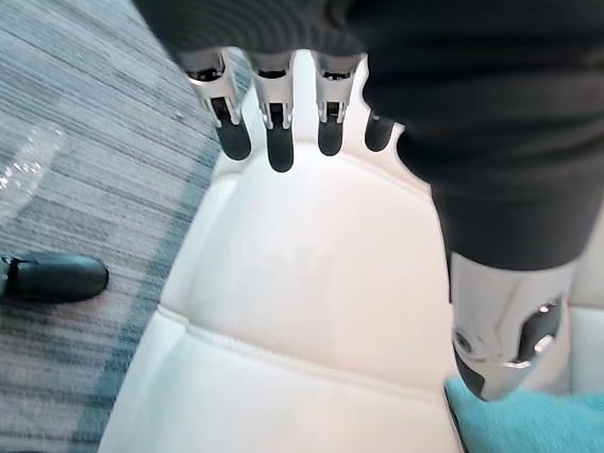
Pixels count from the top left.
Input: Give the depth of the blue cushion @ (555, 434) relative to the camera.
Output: 276 millimeters or so.
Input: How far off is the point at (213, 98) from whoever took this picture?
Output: Estimated at 134 millimeters.
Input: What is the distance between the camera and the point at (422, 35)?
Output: Roughly 50 millimeters.
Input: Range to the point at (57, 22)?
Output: Somewhere near 585 millimeters.
